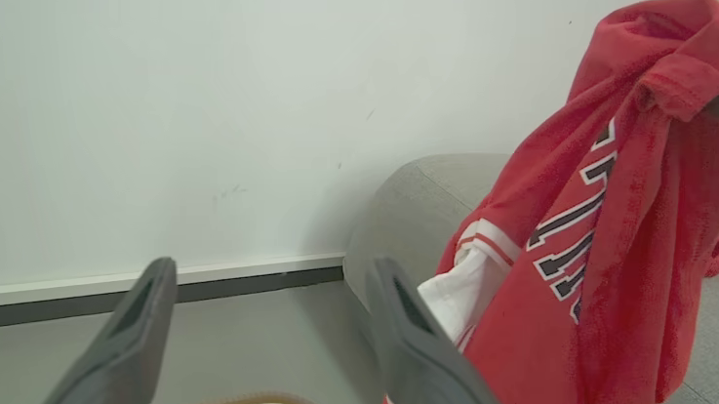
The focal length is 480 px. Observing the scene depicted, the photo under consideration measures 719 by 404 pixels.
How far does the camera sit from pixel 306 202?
78.4 cm

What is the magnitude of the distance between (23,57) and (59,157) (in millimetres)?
121

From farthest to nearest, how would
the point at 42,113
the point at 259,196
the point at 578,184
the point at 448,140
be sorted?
the point at 448,140 > the point at 259,196 > the point at 42,113 > the point at 578,184

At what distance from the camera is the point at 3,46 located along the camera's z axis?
0.43 metres

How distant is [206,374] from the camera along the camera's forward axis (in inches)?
24.95

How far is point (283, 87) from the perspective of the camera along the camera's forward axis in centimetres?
65.2

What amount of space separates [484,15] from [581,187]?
596mm

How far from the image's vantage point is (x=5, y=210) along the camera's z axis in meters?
0.51

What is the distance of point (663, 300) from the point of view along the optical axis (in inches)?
11.06

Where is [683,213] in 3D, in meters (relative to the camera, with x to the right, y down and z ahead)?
(0.167, 0.006, 0.281)

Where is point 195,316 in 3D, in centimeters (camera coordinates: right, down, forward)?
(-25.9, 18.3, 72.3)

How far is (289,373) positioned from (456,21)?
582 millimetres

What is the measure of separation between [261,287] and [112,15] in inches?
19.73

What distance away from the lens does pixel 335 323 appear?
2.668 feet

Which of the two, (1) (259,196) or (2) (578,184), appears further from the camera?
(1) (259,196)

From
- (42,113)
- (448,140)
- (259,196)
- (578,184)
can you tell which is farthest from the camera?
(448,140)

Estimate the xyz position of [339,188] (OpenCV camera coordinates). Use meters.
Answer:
(-0.034, -0.022, 0.814)

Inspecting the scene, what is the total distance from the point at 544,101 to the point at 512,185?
0.75 meters

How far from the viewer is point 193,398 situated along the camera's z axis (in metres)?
0.59

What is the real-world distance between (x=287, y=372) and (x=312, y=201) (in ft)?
0.90

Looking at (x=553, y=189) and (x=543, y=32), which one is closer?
(x=553, y=189)

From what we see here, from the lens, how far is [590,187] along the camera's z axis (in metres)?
0.27

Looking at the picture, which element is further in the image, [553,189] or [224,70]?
[224,70]
